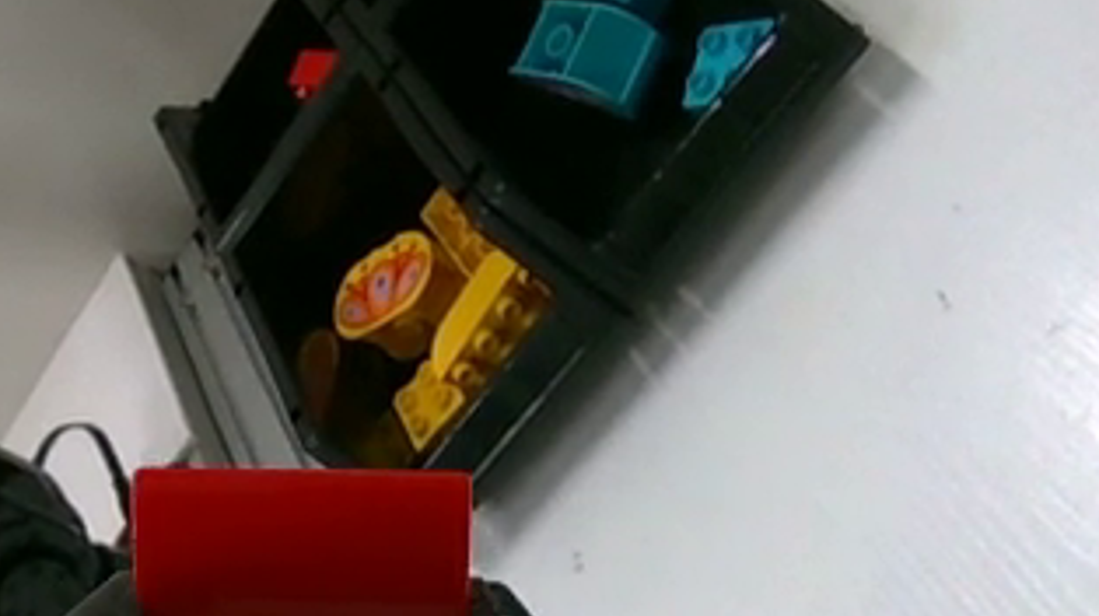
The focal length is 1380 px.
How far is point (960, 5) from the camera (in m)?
0.45
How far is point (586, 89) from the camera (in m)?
0.53
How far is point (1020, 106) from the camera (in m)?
0.42
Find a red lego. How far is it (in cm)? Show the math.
Location: (302, 572)
Opposite edges: (136, 588), (469, 594)
Apparent size = sqrt((469 - 136)^2 + (594 - 588)^2) = 333 px
True size: about 3.1 cm
Distance = focal length * true size / apparent size = 1380 * 3.1 / 333 = 12.8 cm
